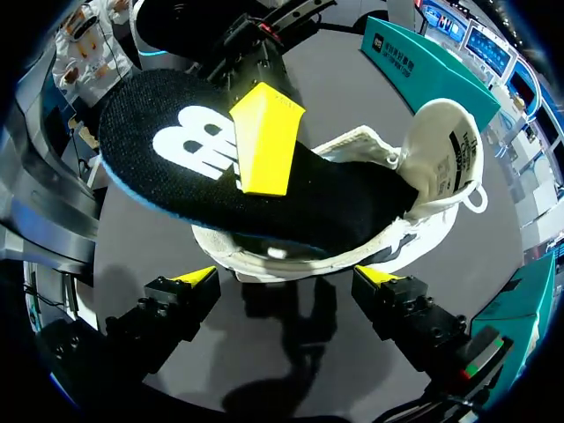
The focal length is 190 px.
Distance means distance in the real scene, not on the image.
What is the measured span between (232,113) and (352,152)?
8.5 cm

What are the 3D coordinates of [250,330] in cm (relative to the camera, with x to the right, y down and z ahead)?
(-3.7, 13.3, 16.0)

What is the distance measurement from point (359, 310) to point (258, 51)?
231mm

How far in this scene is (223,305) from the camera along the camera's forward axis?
170 mm

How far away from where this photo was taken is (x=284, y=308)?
0.557 ft

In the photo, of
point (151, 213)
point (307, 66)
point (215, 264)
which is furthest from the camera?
point (307, 66)

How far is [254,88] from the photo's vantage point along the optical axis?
0.059 meters

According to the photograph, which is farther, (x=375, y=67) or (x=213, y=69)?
(x=375, y=67)

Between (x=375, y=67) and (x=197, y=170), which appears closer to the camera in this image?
(x=197, y=170)

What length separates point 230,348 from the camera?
0.149 meters

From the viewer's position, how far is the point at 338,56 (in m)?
0.391

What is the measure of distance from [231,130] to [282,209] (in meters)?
0.037

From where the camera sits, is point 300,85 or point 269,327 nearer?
point 269,327

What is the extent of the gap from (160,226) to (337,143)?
0.748 ft

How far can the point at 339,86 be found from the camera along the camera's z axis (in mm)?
317

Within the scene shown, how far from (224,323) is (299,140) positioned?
251mm

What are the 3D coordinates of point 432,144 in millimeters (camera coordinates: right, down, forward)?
(87, -35, 82)

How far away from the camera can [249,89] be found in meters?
0.060

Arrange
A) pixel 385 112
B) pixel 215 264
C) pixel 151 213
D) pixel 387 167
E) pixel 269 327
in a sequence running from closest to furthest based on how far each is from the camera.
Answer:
pixel 387 167
pixel 269 327
pixel 215 264
pixel 151 213
pixel 385 112

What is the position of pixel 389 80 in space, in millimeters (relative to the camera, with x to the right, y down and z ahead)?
(262, -310, 347)

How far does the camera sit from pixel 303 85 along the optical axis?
1.037ft

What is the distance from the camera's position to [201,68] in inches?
3.60
